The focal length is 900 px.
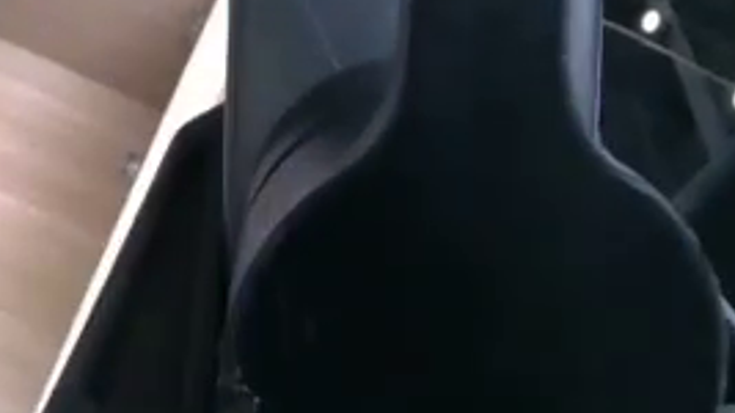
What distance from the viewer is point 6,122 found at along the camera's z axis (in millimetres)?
701

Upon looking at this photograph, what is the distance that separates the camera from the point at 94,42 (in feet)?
2.508

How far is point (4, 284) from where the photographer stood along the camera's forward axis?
0.588m

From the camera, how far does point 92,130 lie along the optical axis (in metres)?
0.737

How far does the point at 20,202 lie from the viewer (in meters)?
0.647
